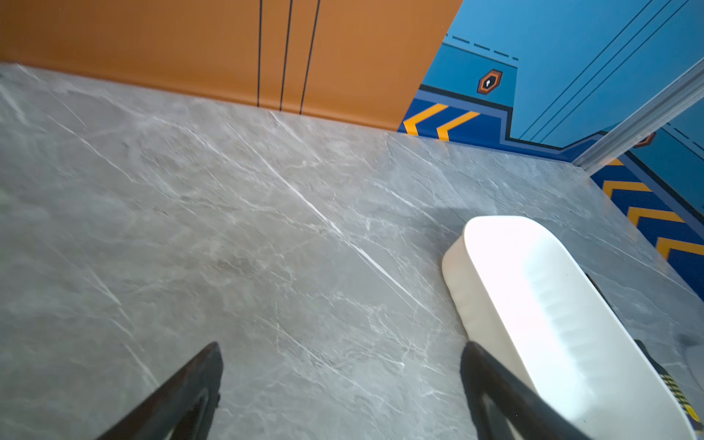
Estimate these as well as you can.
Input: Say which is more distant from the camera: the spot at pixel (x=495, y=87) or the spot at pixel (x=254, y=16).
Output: The spot at pixel (x=495, y=87)
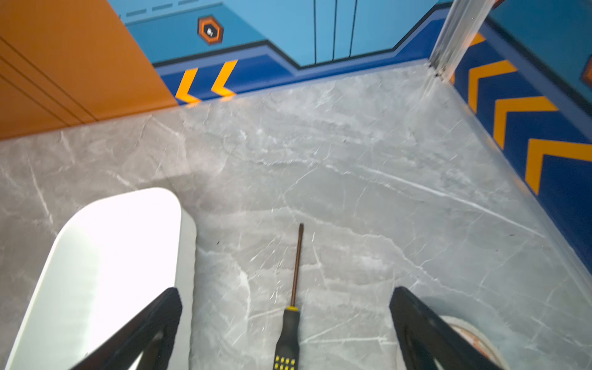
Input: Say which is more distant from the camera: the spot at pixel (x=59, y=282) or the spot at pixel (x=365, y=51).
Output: The spot at pixel (x=365, y=51)
